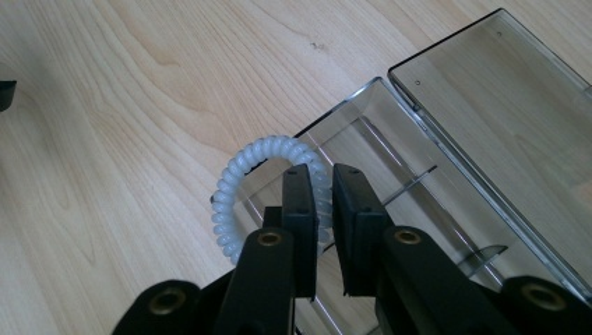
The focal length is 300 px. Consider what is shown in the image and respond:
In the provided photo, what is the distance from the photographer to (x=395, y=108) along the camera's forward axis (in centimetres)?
17.8

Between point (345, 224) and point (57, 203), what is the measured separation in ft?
0.810

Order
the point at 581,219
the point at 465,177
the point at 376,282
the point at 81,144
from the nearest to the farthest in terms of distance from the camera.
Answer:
the point at 376,282 < the point at 465,177 < the point at 581,219 < the point at 81,144

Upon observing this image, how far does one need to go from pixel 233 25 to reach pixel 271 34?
0.033 meters

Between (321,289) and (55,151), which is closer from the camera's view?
(321,289)

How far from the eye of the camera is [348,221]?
0.079 m

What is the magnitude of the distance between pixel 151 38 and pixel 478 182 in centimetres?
26.4

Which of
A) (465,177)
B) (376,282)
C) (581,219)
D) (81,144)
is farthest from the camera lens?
(81,144)

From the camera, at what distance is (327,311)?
19.6 centimetres

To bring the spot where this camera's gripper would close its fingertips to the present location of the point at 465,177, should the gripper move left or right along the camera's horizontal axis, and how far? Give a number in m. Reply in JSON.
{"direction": "right", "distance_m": 0.084}

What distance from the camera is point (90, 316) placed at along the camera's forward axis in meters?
0.211

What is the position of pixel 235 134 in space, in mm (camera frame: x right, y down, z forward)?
(-45, -24, 228)

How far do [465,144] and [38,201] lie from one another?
320 mm

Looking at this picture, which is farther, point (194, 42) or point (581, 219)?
point (194, 42)

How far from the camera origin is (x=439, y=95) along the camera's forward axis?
0.708 feet

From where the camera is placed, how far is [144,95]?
0.796 feet

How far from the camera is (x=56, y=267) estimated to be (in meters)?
0.221

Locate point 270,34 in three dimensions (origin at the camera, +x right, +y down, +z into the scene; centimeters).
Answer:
(-2.0, -10.7, 24.3)

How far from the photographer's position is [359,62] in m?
0.230

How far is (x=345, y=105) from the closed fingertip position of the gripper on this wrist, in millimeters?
83

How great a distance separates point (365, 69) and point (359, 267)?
185 mm

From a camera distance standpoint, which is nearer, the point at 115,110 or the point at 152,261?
the point at 152,261

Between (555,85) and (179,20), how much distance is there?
29.1 centimetres

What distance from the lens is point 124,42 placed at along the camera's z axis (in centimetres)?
25.5

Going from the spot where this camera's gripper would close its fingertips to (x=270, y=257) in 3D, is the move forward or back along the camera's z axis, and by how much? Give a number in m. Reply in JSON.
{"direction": "back", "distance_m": 0.049}

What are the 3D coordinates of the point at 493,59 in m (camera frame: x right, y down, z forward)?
(0.144, -0.078, 0.218)

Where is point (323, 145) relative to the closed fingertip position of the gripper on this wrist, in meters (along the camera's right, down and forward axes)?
(0.011, -0.022, 0.106)
